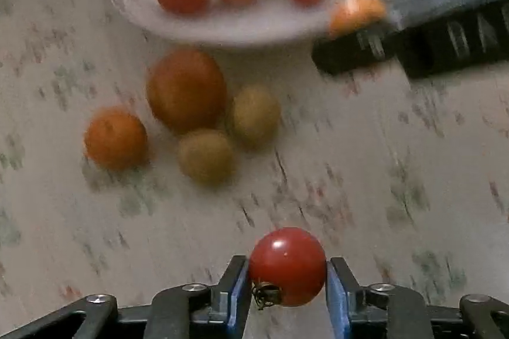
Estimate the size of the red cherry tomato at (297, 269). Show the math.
Actual span ≈ 2.7 cm
Endpoints: (260, 240), (321, 288)
Span in pixels = sqrt((321 - 260)^2 + (288 - 240)^2) = 78 px
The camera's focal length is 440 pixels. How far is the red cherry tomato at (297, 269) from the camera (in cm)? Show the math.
Depth = focal length * actual span / span in pixels = 440 * 2.7 / 78 = 15.2 cm
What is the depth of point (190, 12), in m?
0.265
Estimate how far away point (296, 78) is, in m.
0.256
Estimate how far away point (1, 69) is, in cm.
25.0
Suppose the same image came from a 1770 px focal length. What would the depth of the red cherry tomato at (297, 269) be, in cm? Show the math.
Depth = focal length * actual span / span in pixels = 1770 * 2.7 / 78 = 61.3 cm
